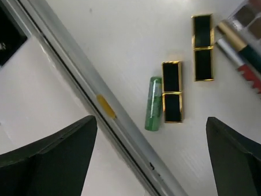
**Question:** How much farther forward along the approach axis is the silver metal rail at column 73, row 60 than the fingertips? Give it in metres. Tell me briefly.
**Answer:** Roughly 0.16 metres ahead of the tips.

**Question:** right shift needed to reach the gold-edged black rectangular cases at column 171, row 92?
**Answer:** yes

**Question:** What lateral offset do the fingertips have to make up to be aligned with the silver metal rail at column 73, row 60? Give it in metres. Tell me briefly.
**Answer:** 0.12 metres to the left, more or less.

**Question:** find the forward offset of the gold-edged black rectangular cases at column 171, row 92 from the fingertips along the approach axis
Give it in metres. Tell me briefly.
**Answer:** 0.09 metres in the pointing direction.

